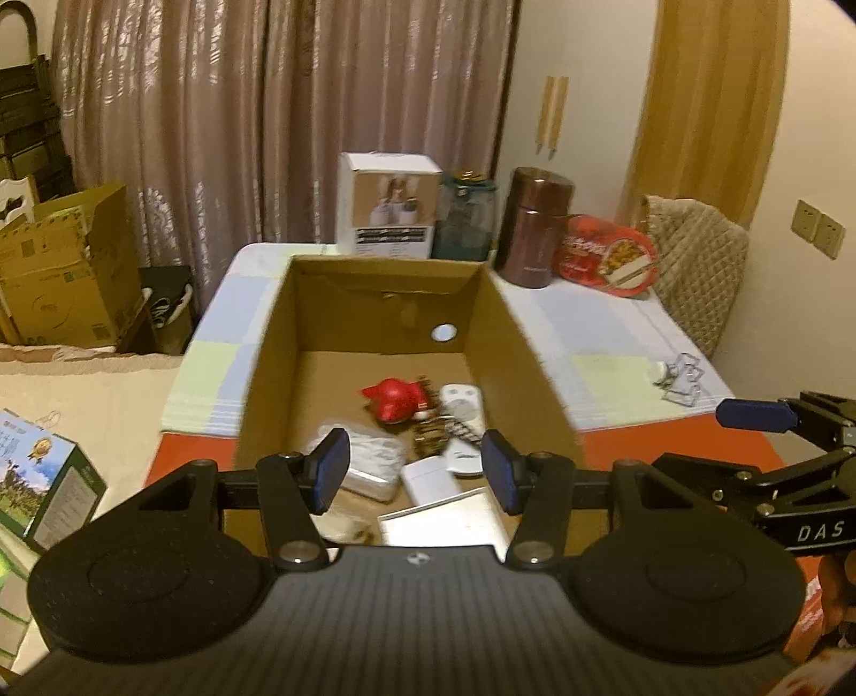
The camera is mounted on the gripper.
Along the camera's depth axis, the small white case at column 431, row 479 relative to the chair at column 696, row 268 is closer.
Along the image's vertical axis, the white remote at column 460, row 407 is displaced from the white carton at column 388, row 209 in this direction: down.
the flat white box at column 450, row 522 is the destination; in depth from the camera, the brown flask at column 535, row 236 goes closer
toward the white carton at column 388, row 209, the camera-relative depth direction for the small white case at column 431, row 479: farther
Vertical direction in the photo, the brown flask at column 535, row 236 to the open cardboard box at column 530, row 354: down.
